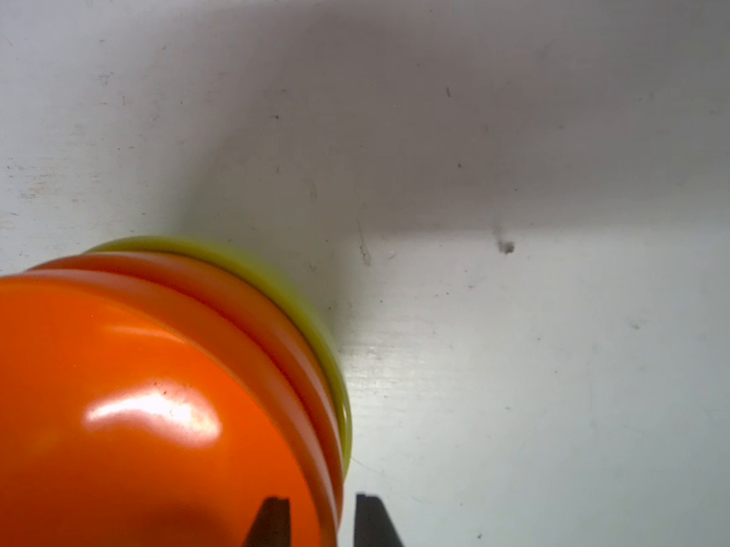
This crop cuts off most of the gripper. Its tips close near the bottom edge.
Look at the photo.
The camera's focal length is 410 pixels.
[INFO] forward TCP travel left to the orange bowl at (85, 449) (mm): 34
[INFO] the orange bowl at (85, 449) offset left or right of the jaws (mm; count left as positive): +76
